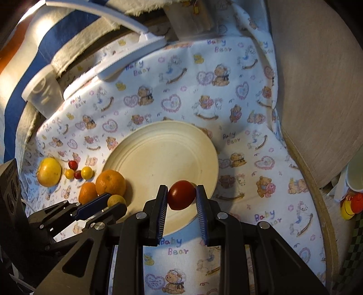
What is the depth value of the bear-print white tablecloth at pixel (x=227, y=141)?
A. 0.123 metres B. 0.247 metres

B

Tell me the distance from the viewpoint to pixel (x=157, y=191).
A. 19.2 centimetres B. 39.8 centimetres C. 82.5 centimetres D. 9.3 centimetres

A

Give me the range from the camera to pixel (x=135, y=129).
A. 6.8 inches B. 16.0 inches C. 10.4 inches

C

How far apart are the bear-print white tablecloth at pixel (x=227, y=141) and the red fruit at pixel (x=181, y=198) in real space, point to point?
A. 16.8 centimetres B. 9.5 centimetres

A

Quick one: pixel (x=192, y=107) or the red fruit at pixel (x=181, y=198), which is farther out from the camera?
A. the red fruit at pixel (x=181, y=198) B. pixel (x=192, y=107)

B

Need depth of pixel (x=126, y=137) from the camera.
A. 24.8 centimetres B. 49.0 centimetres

A

